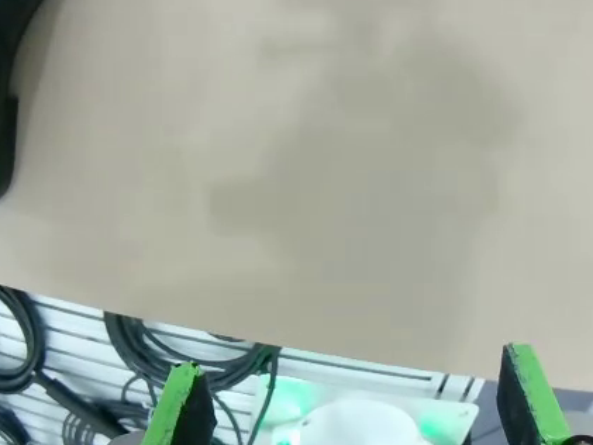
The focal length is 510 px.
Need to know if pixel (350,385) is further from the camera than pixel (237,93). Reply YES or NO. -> YES
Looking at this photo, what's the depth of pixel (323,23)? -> 24.4 centimeters
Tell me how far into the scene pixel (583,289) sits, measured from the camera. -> 29.2 centimeters
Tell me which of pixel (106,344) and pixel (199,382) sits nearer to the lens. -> pixel (199,382)
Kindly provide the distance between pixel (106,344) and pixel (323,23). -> 41.6 centimeters
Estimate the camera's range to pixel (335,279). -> 30.0 centimeters
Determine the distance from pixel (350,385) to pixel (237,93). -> 35.0 centimeters
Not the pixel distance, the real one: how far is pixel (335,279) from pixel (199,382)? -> 18.0 centimeters
